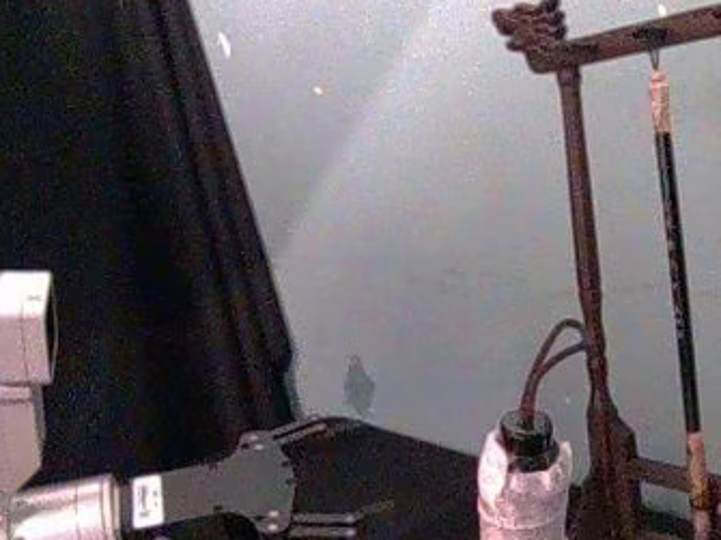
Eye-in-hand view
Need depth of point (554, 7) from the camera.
approx. 458 mm
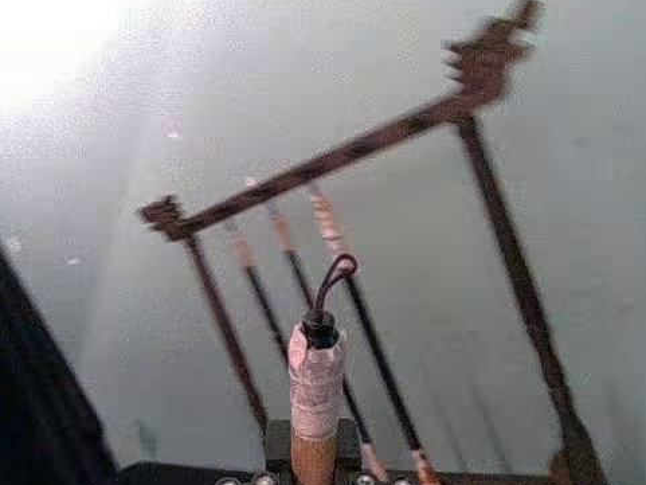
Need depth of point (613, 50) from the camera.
approx. 342 mm
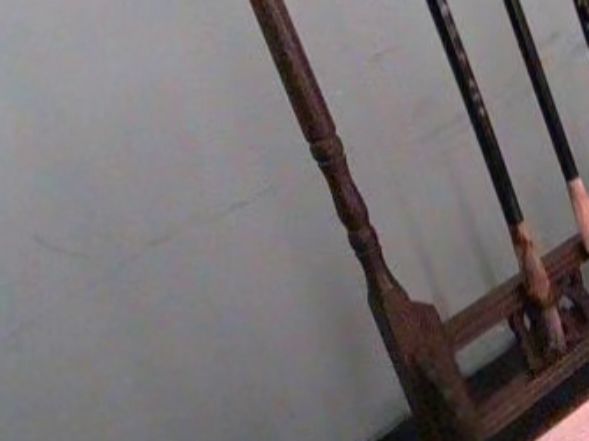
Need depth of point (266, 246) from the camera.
approx. 387 mm
